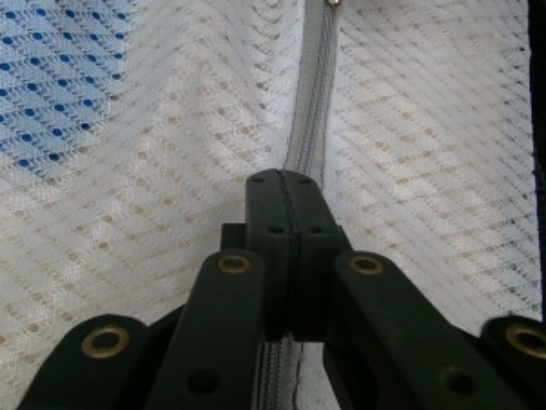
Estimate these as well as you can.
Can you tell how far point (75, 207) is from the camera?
0.099 metres.
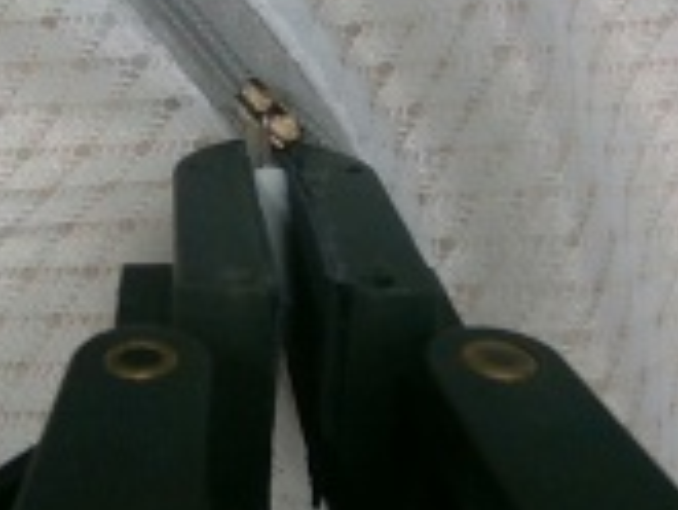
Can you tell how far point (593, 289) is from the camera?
0.128 metres.
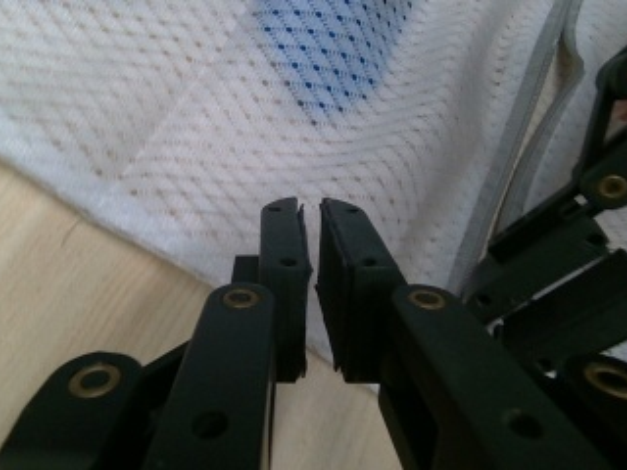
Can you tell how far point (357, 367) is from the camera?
0.070 metres.
